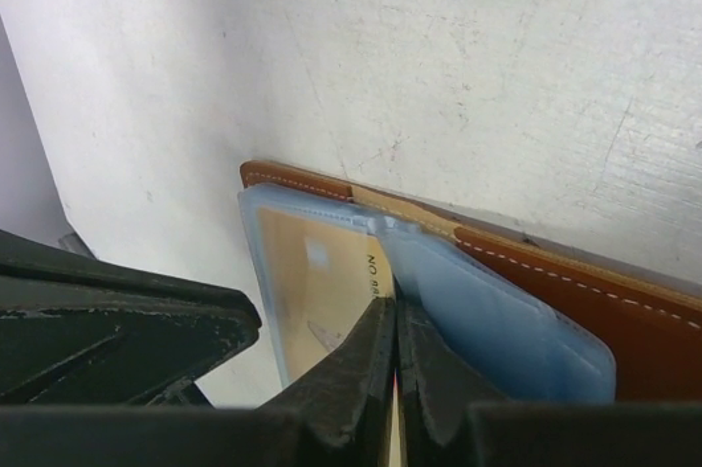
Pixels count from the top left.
1. how far is the hand from the wallet at x=674, y=338 at the finger tips
Use a full sentence.
The wallet at x=674, y=338 is located 72 millimeters from the end effector's fingertips.
